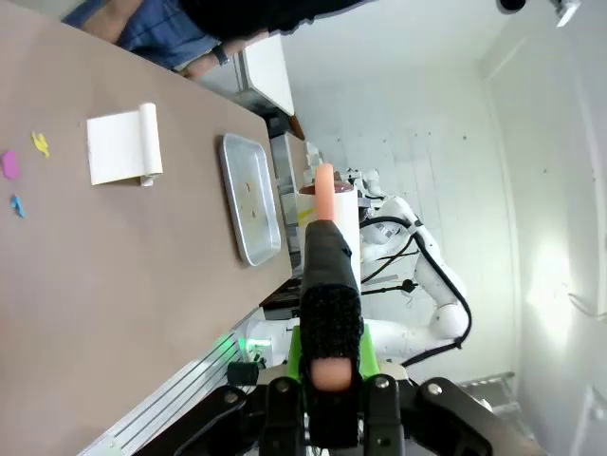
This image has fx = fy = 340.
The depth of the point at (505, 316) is 3.48 metres.
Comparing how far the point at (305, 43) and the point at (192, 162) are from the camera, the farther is the point at (305, 43).
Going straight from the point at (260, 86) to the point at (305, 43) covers 2.05 metres.
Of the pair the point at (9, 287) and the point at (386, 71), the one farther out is the point at (386, 71).
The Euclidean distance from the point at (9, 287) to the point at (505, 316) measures 4.28 metres.
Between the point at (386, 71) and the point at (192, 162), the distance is 3.42 metres.
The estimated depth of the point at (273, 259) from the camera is 1.11 metres.
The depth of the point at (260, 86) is 1.27 metres.
